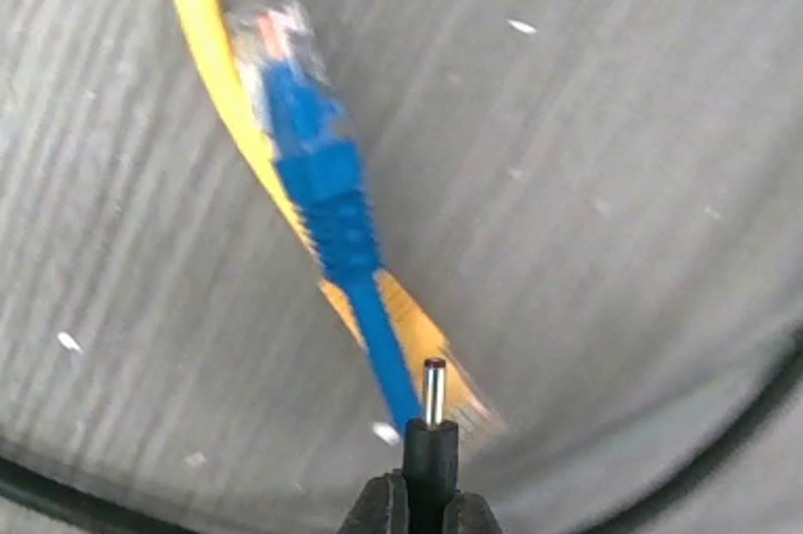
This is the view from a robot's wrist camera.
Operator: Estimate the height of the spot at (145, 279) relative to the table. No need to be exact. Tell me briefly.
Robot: It's 0 millimeters up.
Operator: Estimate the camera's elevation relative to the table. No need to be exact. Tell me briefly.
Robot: It's 155 millimeters up.
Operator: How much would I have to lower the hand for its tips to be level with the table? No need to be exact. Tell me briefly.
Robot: The drop is 38 millimeters.
